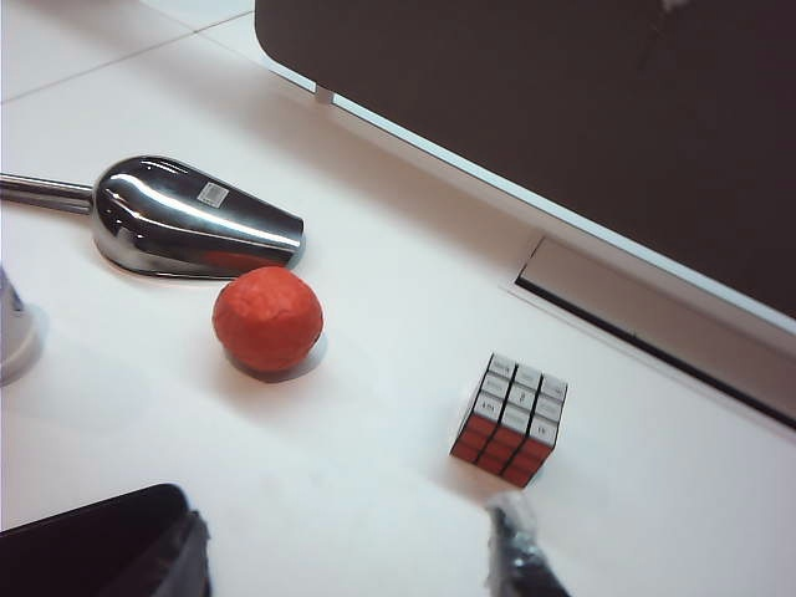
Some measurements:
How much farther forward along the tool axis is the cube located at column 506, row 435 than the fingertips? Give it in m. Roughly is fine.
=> 0.21 m
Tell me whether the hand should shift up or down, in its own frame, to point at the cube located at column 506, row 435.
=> down
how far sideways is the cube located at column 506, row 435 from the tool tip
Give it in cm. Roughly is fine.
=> 7 cm to the right
